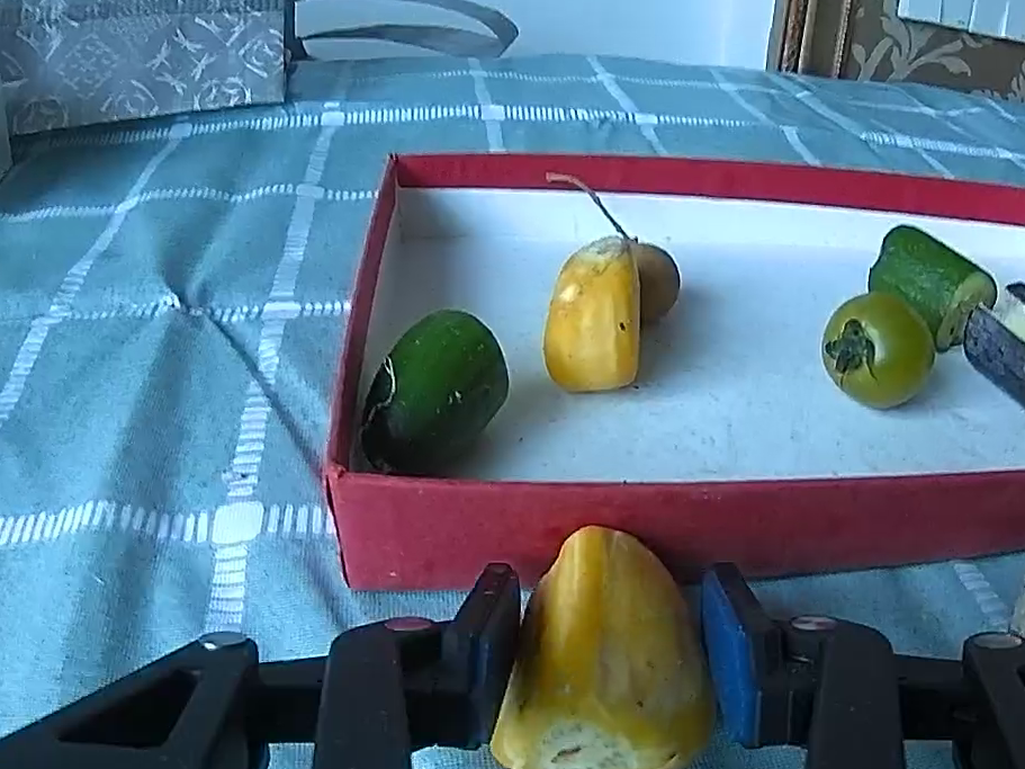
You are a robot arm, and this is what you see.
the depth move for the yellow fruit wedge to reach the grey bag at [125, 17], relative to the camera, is farther
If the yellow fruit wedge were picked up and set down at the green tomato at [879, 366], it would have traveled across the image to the right.
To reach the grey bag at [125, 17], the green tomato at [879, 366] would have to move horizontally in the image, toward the left.
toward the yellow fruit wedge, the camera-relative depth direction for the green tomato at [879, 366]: closer
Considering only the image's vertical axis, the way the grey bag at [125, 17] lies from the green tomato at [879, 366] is up.
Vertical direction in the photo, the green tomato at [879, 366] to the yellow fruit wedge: down.
